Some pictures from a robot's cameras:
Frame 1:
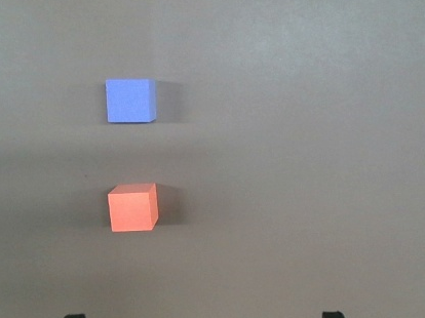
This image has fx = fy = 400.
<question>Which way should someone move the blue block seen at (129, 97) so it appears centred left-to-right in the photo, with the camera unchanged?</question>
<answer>right</answer>
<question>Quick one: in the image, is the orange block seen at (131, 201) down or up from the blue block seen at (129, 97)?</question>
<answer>down</answer>
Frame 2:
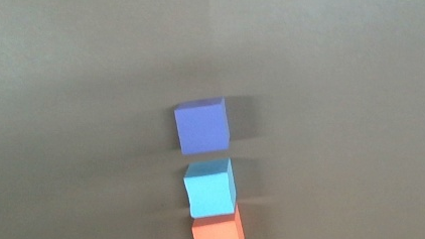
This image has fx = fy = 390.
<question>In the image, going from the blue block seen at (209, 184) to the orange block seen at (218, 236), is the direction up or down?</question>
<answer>down</answer>
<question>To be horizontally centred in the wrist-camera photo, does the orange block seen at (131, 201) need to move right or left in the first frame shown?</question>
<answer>right</answer>
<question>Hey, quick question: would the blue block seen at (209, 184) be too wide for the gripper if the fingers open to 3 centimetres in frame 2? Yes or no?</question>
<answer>yes</answer>
